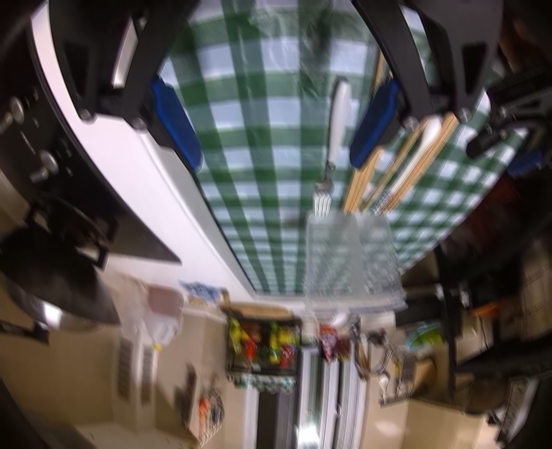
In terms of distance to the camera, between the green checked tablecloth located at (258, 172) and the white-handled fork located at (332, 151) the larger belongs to the green checked tablecloth.
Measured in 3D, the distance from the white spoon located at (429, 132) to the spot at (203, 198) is 31.5 cm.
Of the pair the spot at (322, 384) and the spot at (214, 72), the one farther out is the spot at (322, 384).
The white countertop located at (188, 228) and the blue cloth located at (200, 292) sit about 36.1 cm from each other.
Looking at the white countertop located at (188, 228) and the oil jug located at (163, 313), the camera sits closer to the white countertop.
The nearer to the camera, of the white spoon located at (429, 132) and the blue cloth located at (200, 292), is the white spoon.
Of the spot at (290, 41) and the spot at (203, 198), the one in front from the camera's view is the spot at (290, 41).
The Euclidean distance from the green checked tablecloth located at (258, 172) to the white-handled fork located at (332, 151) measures 9.4 cm.
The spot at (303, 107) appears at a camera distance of 18.0 cm.
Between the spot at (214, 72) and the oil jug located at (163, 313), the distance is 75.9 cm.
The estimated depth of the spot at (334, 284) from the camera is 26.3 cm.
